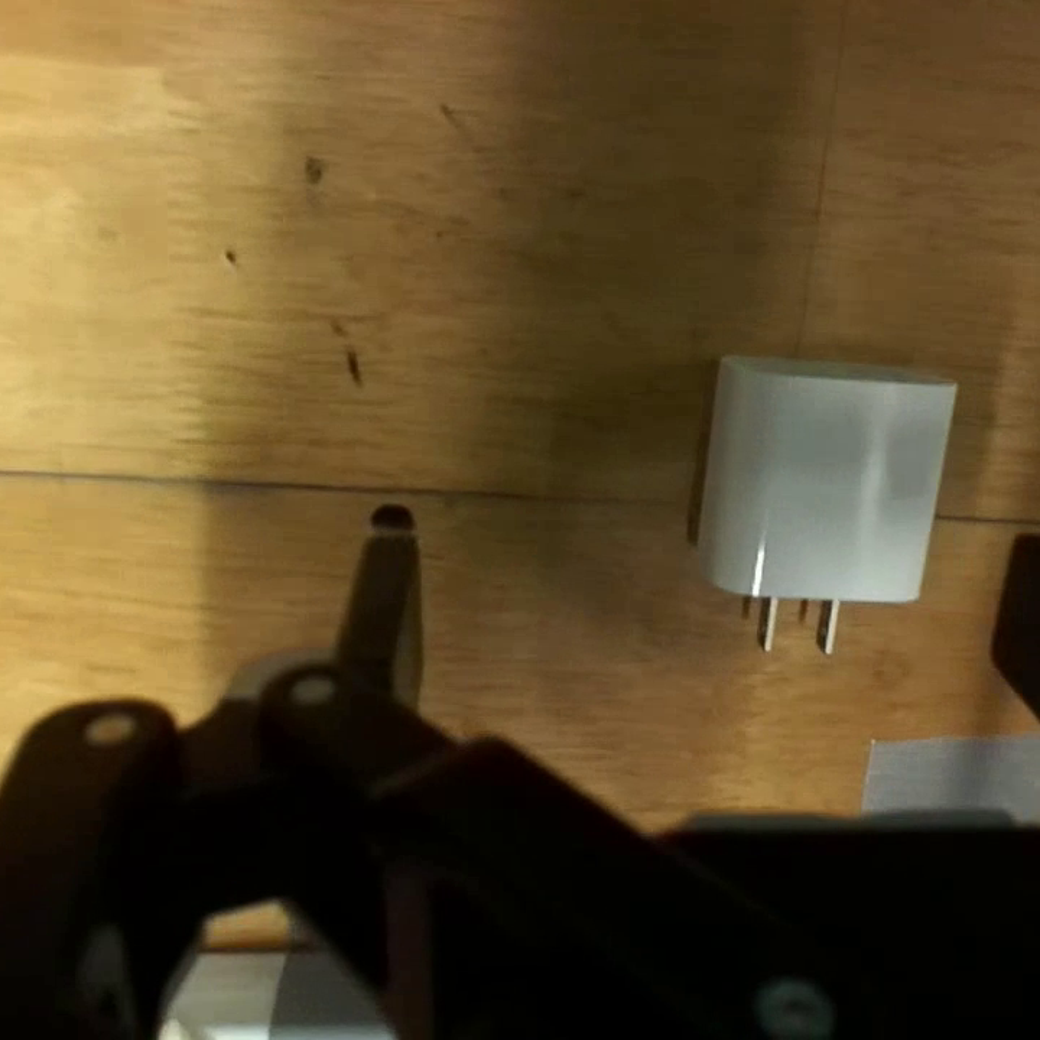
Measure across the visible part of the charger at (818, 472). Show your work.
Real size: about 4.6 cm
Edges: (797, 602), (837, 364)
Size in pixels = sqrt((837 - 797)^2 + (602 - 364)^2) = 241 px
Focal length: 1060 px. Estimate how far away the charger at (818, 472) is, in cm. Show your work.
Depth = focal length * real size / size in pixels = 1060 * 4.6 / 241 = 20.2 cm
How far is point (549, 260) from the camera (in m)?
0.210
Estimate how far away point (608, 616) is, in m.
0.230
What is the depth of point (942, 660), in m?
0.239
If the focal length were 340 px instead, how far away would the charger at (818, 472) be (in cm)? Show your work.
Depth = focal length * real size / size in pixels = 340 * 4.6 / 241 = 6.5 cm
